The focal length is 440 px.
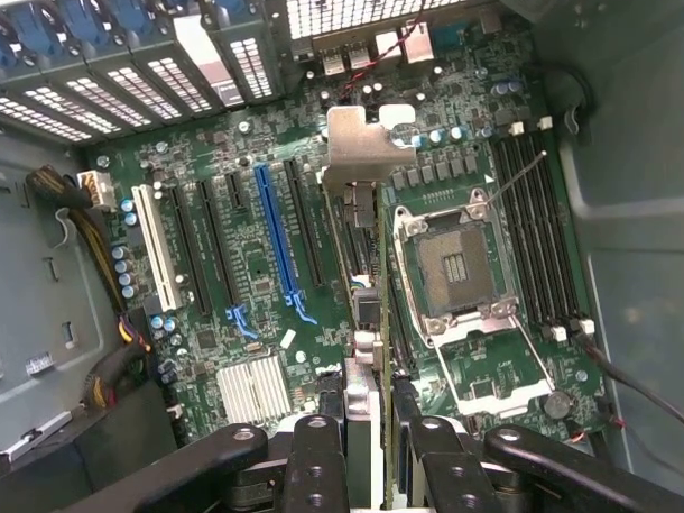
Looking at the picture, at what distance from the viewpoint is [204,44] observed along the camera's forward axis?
0.210 metres

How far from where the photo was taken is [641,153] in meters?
0.243

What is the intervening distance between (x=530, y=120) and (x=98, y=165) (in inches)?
11.72

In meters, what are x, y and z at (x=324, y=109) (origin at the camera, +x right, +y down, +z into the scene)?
(-0.012, -0.102, 0.306)

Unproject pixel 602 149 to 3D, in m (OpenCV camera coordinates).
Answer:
(0.163, -0.067, 0.274)

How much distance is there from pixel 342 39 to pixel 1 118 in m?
0.196

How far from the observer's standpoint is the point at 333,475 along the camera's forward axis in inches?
3.29

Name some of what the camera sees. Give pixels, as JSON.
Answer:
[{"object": "gpu", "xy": [369, 320]}]

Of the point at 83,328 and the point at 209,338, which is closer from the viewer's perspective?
the point at 83,328

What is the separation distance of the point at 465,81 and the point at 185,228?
221 millimetres

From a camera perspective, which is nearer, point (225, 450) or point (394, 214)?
point (225, 450)

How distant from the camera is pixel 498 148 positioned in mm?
310

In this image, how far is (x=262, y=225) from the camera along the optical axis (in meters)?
0.307

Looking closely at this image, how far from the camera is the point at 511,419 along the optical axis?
0.319m

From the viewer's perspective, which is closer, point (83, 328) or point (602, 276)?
point (83, 328)

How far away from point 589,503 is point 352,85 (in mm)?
273

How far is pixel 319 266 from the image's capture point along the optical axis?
0.307 meters

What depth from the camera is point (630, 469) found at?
31.9cm
